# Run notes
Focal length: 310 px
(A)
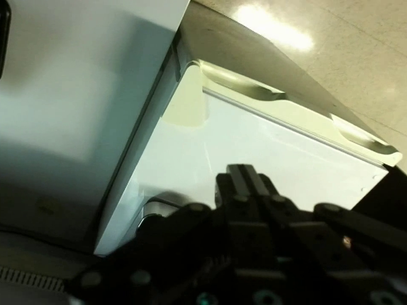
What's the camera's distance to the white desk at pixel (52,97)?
68.0 cm
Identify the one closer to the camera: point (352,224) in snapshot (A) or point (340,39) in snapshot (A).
point (352,224) in snapshot (A)
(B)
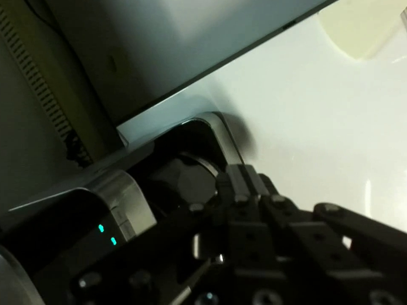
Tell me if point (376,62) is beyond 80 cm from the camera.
no
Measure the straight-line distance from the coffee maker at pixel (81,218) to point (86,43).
68.7 cm
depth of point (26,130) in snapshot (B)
66.3 cm
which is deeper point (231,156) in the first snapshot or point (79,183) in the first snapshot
point (79,183) in the first snapshot
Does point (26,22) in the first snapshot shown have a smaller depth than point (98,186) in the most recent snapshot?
no
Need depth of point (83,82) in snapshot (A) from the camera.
66.7 cm
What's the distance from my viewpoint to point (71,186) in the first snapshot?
82.5 cm
